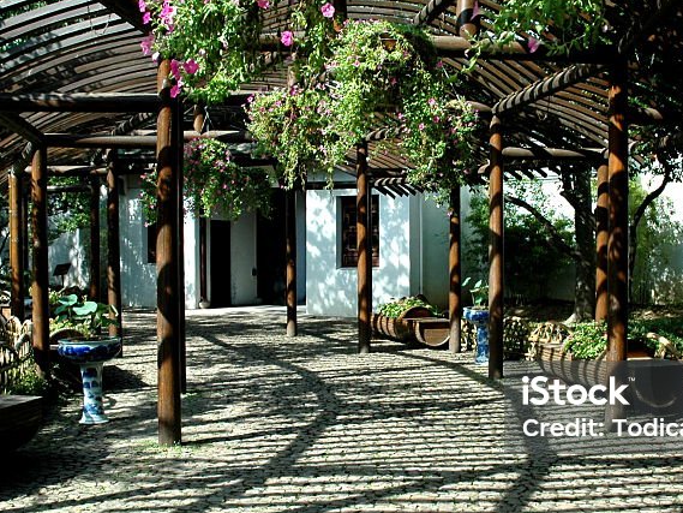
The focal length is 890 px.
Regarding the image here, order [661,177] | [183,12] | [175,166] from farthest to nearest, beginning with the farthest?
1. [661,177]
2. [175,166]
3. [183,12]

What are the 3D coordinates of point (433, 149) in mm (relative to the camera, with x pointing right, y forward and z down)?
(798, 7603, -917)

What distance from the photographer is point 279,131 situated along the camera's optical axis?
24.6 ft

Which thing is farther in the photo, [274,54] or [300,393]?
[300,393]

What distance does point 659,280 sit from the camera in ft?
60.2

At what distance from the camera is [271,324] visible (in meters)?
18.0

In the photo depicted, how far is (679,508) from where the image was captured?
5.19 m

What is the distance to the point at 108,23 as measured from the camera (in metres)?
7.65

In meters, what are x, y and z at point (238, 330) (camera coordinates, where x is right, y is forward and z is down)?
(-1.91, 16.59, 1.39)

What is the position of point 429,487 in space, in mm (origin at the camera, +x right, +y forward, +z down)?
(576, 5763, 1511)

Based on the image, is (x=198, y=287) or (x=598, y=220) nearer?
(x=598, y=220)

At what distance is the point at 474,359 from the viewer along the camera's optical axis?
1249 centimetres

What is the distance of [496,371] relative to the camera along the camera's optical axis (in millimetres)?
10534

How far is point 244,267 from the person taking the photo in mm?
23478

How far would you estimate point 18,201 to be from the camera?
1207cm

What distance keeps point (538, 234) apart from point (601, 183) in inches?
363

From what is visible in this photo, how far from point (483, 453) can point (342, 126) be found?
8.88 feet

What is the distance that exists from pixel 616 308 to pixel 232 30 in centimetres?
443

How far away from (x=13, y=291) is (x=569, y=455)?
7942mm

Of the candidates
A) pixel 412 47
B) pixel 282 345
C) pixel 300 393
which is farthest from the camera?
pixel 282 345

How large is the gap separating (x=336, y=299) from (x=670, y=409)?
481 inches

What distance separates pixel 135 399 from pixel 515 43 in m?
5.44

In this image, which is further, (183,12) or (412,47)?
(412,47)
